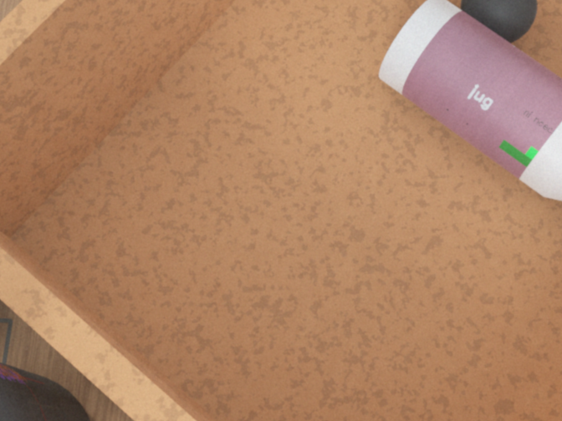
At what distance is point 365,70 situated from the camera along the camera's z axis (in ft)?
1.514

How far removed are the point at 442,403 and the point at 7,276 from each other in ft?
0.700

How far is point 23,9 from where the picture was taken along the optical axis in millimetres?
349

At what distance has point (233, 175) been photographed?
447 mm

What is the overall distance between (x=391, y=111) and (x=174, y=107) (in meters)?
0.118

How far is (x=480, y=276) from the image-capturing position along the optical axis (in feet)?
1.395

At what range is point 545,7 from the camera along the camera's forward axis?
46.7cm

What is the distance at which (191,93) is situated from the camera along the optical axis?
463 millimetres

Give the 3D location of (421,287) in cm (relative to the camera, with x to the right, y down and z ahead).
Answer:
(7.1, 3.9, 42.5)

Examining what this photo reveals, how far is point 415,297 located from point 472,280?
30mm

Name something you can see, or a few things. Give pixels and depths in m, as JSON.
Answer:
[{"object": "ball", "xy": [502, 2], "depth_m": 0.427}]

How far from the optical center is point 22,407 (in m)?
0.325

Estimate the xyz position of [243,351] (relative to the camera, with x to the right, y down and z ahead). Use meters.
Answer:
(-0.018, 0.070, 0.420)

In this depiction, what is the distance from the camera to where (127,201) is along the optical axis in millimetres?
446

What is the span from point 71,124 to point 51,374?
0.414 feet
